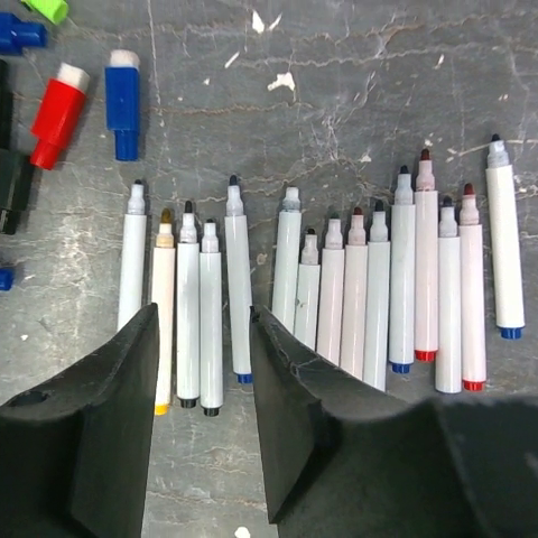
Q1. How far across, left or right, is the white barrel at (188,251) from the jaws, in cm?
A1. left 0.7

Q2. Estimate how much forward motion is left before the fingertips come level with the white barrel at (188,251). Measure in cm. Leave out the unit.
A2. 3.8

